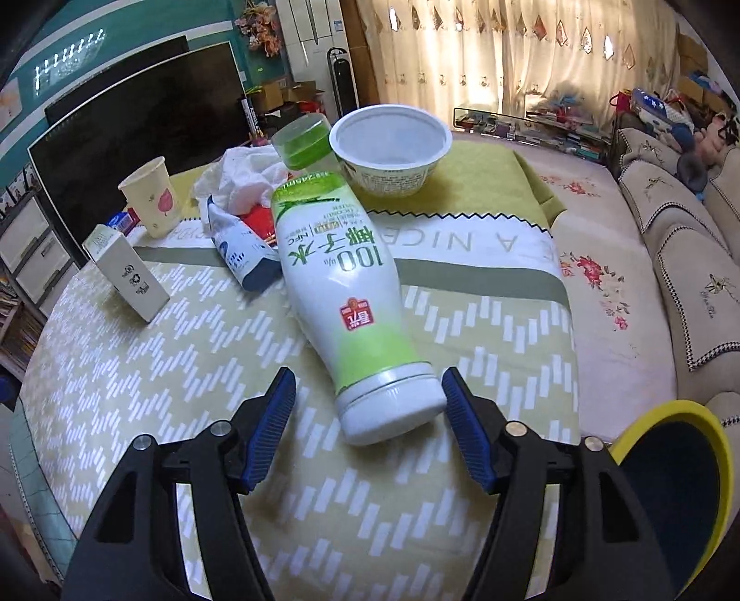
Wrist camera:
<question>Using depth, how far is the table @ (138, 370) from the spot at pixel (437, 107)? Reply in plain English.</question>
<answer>~2742 mm</answer>
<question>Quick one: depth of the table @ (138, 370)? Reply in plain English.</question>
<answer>Its depth is about 152 mm.</answer>
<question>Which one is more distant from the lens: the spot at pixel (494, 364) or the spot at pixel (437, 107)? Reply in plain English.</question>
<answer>That would be the spot at pixel (437, 107).</answer>
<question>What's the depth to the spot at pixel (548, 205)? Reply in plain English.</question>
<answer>Approximately 277 mm.</answer>
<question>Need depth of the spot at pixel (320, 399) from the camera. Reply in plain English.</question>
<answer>It's 128 mm away.</answer>
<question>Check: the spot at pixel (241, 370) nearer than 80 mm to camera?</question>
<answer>No</answer>
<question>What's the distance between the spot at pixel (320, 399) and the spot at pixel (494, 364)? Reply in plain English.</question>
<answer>Roughly 84 mm.</answer>
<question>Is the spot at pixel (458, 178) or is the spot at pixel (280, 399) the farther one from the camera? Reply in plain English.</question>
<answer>The spot at pixel (458, 178) is farther.</answer>
